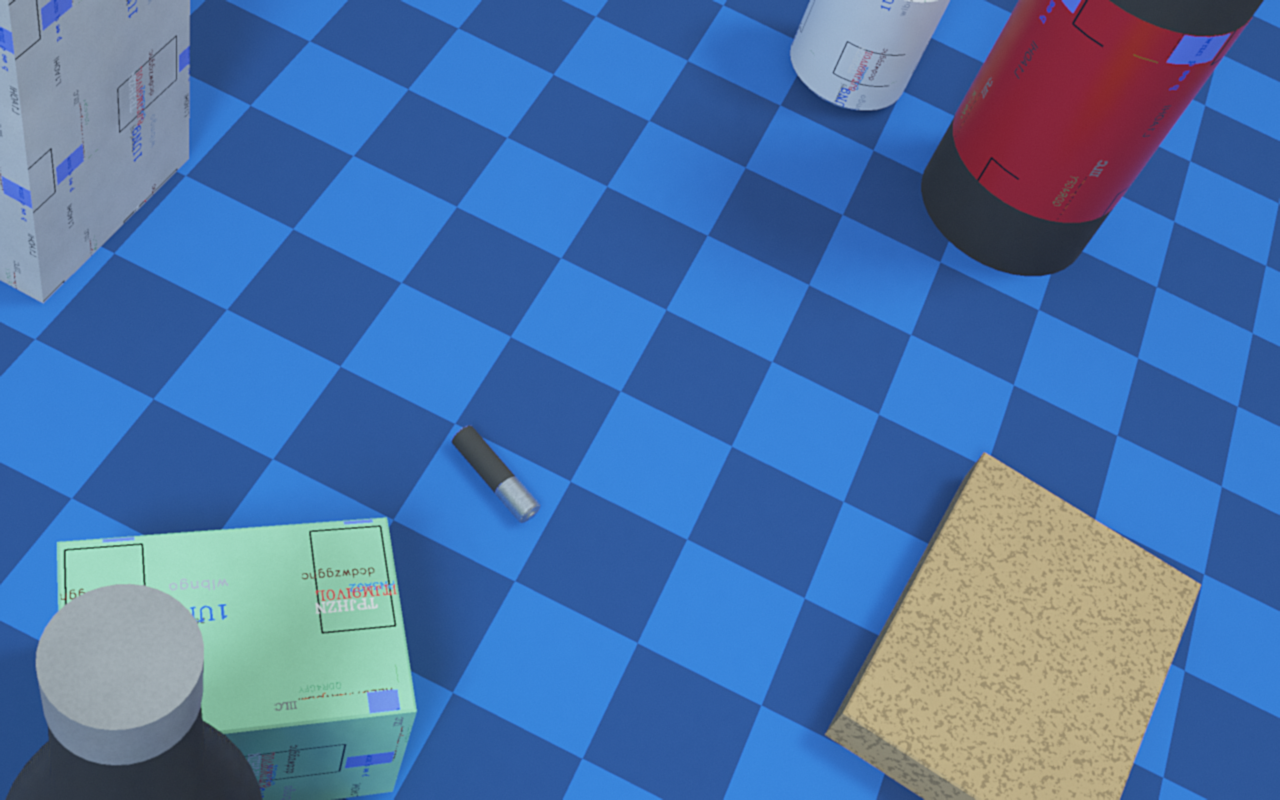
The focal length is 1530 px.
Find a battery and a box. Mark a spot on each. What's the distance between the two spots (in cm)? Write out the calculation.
Battery: at (496, 474), depth ≈ 59.4 cm
Box: at (1017, 652), depth ≈ 59.0 cm
Gap in the image plane ≈ 21.2 cm
Depth gap = 59.4 − 59.0 = 0.4 cm
Straight-line distance = √(gap in the image plane² + depth gap²) = √(21.2² + 0.4²) = 21.2 cm
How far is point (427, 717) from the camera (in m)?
0.541
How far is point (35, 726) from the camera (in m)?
0.507
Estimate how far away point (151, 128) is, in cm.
61.2
